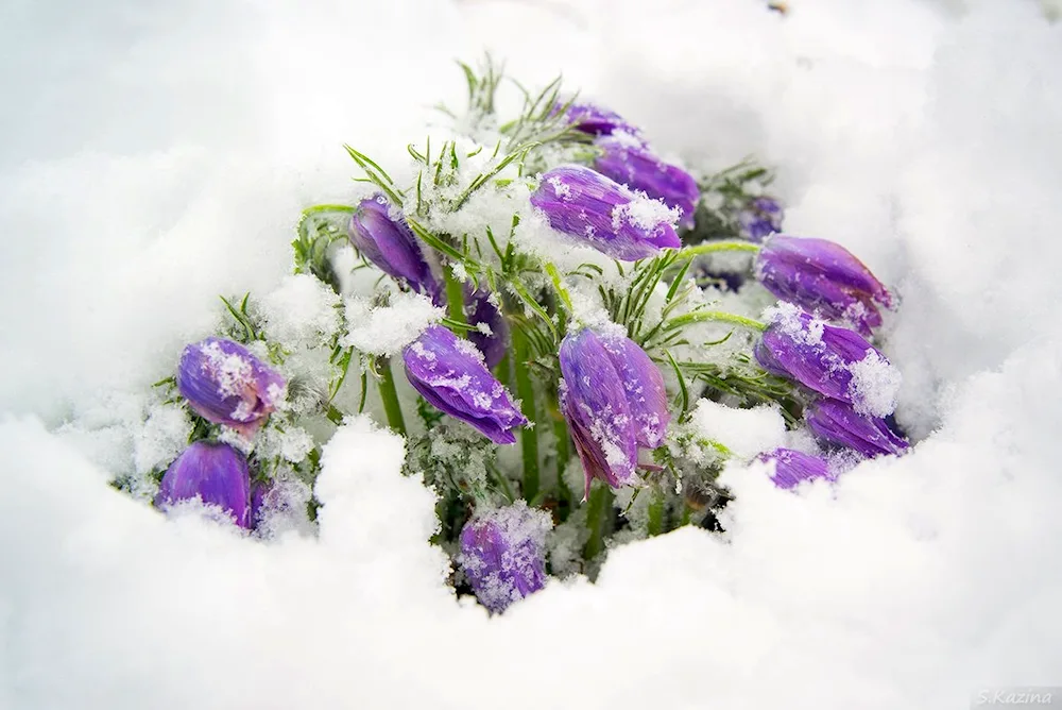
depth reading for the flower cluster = 36.5 centimetres
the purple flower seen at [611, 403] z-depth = 33.1 centimetres
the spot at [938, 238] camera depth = 38.8 centimetres
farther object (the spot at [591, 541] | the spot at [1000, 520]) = the spot at [591, 541]
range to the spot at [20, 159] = 37.4 centimetres
